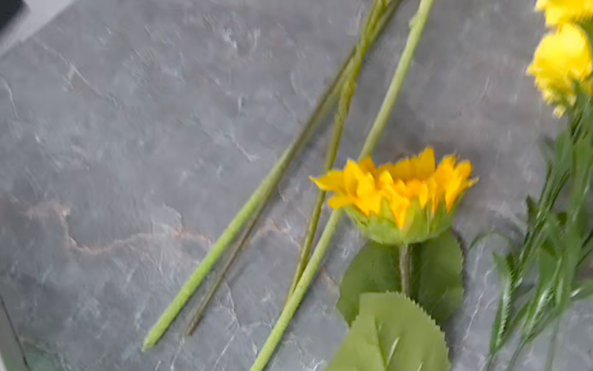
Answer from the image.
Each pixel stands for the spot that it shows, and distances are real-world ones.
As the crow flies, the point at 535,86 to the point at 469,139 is 5.7 cm.
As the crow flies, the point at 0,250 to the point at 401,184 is 32.6 cm.
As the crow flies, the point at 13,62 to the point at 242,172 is 26.0 cm.
